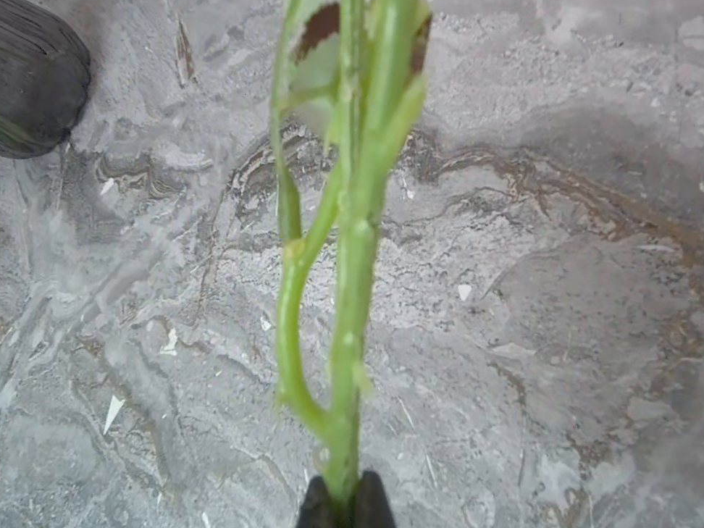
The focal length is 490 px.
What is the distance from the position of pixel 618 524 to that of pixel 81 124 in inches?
14.79

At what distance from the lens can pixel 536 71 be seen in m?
0.20

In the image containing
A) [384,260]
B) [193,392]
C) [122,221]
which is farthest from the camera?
[122,221]

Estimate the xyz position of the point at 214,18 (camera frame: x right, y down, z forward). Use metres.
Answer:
(-0.089, -0.148, 0.302)

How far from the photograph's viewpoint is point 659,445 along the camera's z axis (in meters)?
0.16

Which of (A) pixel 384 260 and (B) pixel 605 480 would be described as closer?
(B) pixel 605 480

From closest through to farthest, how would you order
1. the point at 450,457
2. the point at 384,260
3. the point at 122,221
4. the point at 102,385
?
the point at 450,457, the point at 384,260, the point at 102,385, the point at 122,221

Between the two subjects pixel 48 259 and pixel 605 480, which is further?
pixel 48 259

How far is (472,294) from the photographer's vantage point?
0.635 feet

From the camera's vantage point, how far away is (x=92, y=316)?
294 millimetres

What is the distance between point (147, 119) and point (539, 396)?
0.900 ft

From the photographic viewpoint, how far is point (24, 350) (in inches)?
12.41

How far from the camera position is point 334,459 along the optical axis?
0.09m

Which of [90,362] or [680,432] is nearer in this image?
[680,432]

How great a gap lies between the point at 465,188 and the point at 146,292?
185 millimetres

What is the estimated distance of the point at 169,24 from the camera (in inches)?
12.65

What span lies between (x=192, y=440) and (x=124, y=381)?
0.192 ft

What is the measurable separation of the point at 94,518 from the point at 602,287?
0.26m

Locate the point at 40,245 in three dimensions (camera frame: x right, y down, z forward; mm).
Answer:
(-216, -13, 334)

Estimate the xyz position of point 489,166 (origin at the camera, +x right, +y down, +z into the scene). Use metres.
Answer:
(0.057, -0.038, 0.201)

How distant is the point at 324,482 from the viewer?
92mm

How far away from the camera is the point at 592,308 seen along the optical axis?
174mm

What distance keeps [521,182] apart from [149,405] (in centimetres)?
20.9
